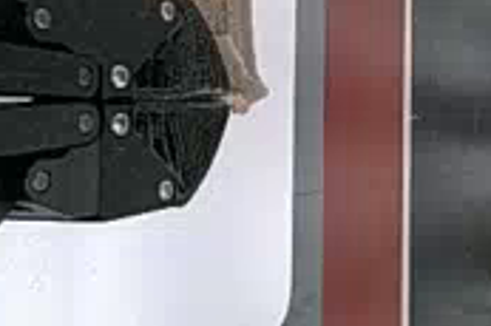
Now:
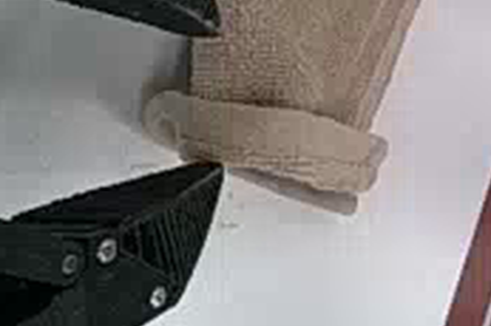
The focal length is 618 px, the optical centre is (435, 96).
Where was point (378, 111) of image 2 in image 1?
hidden
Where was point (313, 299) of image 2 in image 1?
[137, 242]
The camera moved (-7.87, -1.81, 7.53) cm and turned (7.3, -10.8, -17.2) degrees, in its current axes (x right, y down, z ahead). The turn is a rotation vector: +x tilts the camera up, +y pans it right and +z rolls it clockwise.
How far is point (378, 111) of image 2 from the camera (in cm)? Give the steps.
Same point in image 1: hidden, so can't triangulate
Depth by eye ≈ 37.8 cm
